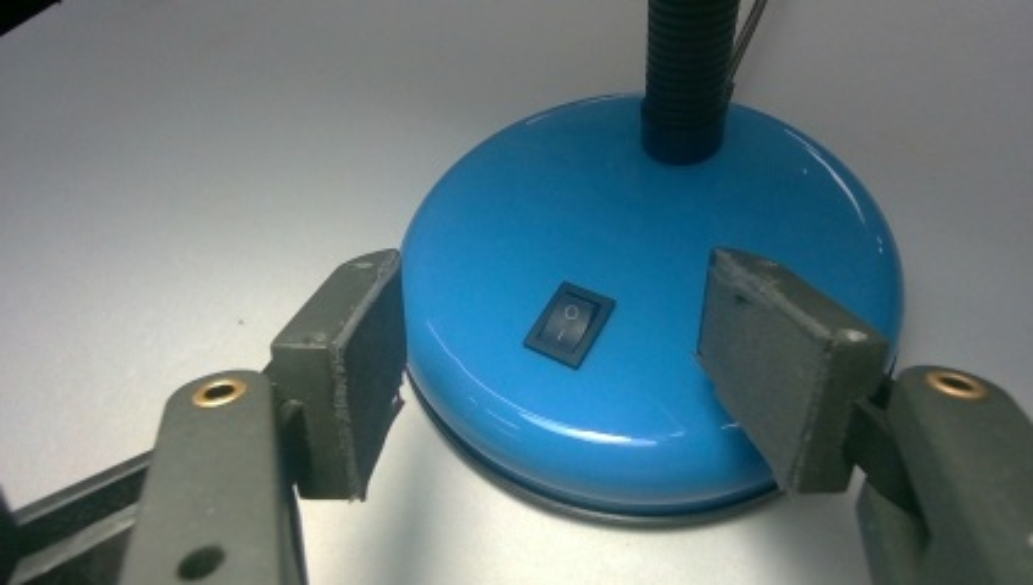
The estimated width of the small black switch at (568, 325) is 1.4 cm.
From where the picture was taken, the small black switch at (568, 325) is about 12.9 cm away.
